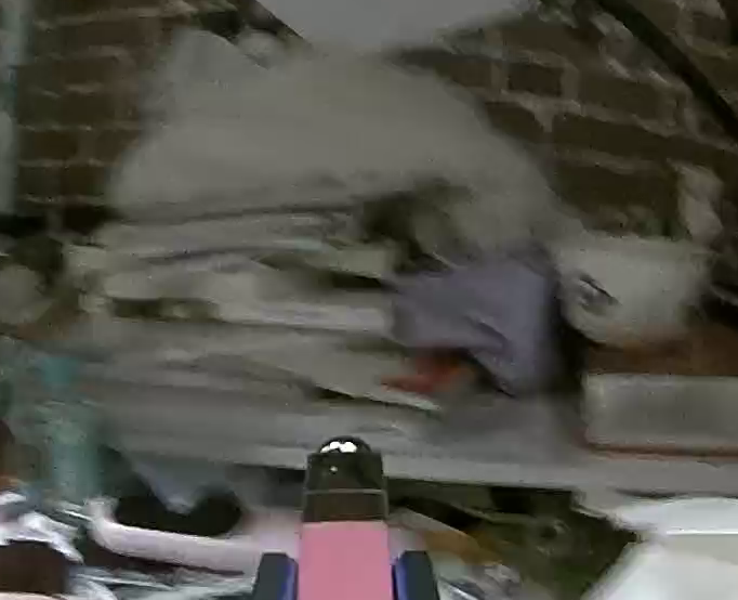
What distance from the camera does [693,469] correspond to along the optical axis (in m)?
0.328

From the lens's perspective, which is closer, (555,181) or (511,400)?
(511,400)

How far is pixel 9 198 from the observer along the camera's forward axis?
73.9 cm

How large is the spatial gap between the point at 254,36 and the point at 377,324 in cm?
45.7

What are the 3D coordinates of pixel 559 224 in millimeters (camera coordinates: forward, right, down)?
(517, 153, -63)

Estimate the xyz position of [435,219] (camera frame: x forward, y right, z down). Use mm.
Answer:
(532, 54, -66)

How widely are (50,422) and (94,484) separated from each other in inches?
1.95

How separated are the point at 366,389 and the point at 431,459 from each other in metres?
0.063

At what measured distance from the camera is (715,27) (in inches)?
23.50

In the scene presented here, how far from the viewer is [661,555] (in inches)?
6.81

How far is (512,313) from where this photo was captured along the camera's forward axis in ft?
1.351

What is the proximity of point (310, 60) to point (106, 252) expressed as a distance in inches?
9.65

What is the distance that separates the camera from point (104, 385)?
16.62 inches

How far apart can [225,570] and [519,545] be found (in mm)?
181

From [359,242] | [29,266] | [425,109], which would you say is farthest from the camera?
[29,266]

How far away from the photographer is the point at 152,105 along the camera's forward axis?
605 millimetres

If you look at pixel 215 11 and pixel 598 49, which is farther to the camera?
pixel 215 11

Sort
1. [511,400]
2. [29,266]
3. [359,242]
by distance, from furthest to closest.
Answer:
1. [29,266]
2. [359,242]
3. [511,400]

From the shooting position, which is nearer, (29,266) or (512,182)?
(512,182)

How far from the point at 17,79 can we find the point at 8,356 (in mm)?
423

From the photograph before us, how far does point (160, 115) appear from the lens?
58.2 centimetres

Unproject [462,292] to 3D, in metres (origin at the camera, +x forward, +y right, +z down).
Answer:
(0.427, 0.060, -0.005)

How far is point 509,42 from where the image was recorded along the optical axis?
0.652 meters
